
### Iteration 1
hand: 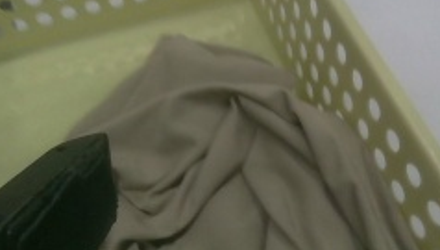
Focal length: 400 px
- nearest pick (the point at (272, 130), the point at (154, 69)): the point at (272, 130)

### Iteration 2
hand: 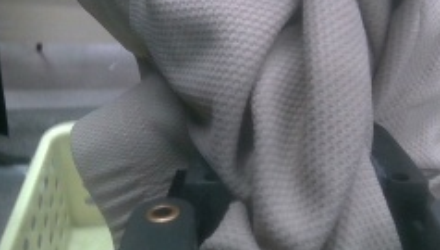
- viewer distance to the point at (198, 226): 8.1 centimeters
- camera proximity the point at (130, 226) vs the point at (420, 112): the point at (130, 226)
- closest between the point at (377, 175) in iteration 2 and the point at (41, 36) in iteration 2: the point at (377, 175) in iteration 2

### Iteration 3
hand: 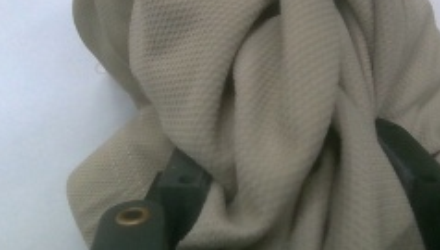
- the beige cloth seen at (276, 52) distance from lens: 8.0 centimeters
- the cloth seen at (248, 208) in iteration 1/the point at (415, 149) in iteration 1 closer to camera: the point at (415, 149) in iteration 1
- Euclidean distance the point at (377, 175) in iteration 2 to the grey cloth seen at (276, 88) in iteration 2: 2.7 centimeters
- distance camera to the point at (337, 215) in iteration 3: 7.2 centimeters
